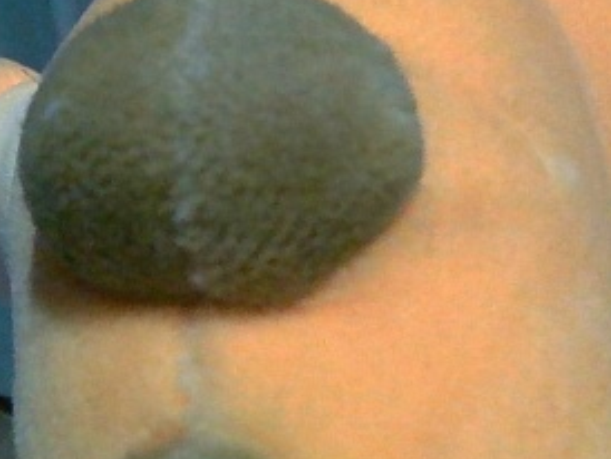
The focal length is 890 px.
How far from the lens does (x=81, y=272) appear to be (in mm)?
61

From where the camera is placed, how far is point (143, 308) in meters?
0.063

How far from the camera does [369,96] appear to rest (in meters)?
0.061

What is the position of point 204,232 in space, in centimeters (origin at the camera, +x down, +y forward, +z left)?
(0.0, 5.6, 0.6)

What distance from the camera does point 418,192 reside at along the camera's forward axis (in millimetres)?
66

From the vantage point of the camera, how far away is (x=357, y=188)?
2.36 inches

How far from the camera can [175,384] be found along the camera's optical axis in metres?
0.059

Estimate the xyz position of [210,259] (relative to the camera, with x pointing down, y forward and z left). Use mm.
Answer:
(2, 57, 6)

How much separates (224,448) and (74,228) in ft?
0.057

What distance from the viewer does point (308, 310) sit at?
6.2cm

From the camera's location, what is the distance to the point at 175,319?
6.2cm

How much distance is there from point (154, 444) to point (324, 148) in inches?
0.88
